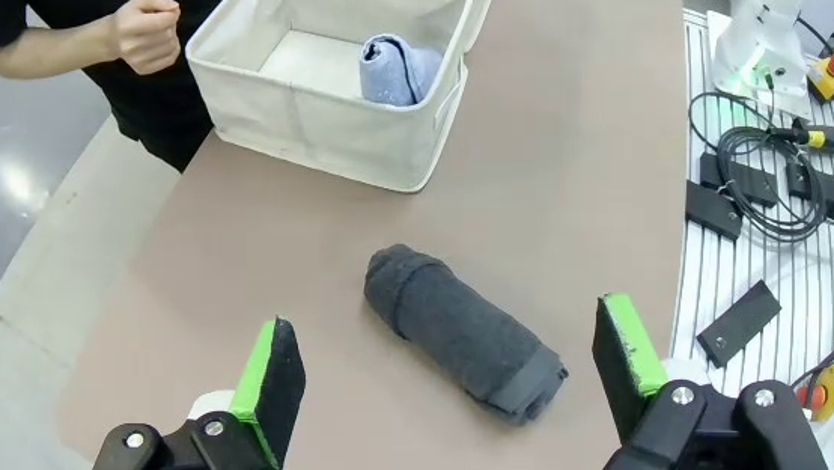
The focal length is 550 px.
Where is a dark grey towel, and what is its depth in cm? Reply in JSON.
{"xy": [497, 359], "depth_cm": 43.9}
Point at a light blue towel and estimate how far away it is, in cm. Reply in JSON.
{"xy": [396, 70], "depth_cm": 54.5}
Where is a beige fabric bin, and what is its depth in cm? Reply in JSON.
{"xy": [273, 57], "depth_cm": 73.8}
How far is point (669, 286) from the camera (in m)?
0.54
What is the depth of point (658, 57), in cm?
73.3
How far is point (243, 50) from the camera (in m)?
0.67
